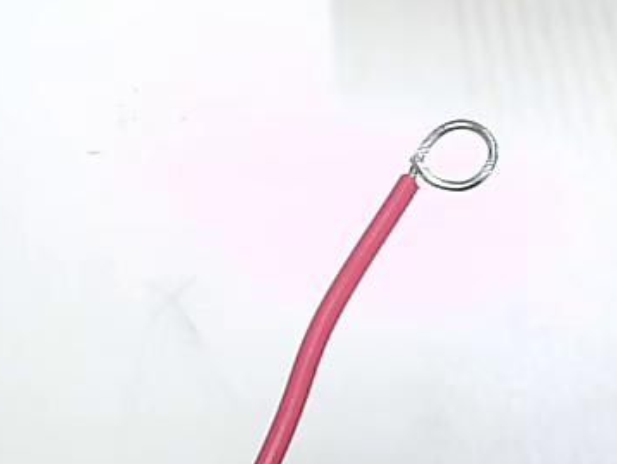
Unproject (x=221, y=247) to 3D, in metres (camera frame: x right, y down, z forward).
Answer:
(-0.019, 0.003, 0.261)

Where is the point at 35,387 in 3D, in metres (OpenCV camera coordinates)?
(-0.059, 0.033, 0.247)

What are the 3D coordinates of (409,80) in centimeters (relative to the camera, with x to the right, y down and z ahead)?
(2.4, -3.6, 27.9)

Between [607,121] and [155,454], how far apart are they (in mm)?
128

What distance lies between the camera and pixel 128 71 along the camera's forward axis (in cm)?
28.5

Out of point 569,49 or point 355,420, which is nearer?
point 355,420

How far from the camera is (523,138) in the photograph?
0.885ft

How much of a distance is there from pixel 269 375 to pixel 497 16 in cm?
10.7

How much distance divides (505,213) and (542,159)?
1.7cm

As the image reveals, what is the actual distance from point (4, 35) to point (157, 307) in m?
0.09

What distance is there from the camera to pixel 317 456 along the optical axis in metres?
0.24

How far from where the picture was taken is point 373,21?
288 mm

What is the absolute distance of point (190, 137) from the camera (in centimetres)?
27.5

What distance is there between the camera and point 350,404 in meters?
0.24

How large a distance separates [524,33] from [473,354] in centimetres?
8.5

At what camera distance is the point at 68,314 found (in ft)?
0.84

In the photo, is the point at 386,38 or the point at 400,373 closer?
the point at 400,373

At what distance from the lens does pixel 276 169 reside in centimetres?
26.9

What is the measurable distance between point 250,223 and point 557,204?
68 mm

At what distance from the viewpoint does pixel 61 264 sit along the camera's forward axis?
26.1cm
